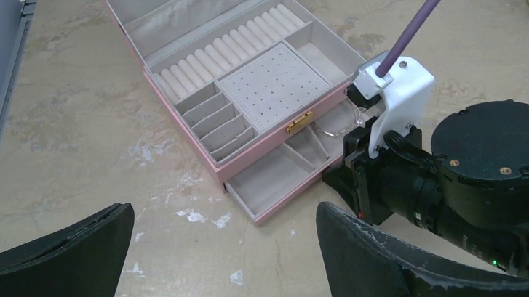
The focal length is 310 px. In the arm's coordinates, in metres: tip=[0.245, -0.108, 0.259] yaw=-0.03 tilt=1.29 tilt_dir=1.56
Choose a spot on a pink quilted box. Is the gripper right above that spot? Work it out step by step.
Pink quilted box: pixel (246, 90)
Going straight down, the gripper lands at: (246, 270)
Offset right in the picture ≈ 0.006 m
Offset up in the picture ≈ 0.197 m
Picture right, in the arm's axes = (cos(yaw), sin(yaw)) = (cos(-0.03), sin(-0.03)) = (1.000, -0.030)
Picture up, in the arm's axes = (-sin(yaw), cos(yaw)) = (0.030, 1.000)
Move = offset right * picture right + offset up * picture up = 0.006 * (1.000, -0.030) + 0.197 * (0.030, 1.000) = (0.012, 0.197) m
New position = tip + move = (0.245, -0.108) + (0.012, 0.197) = (0.257, 0.089) m
Length of the move = sqrt(0.012^2 + 0.197^2) = 0.197 m
Lined up (within 0.02 m)? 0.197 >= 0.02, so no
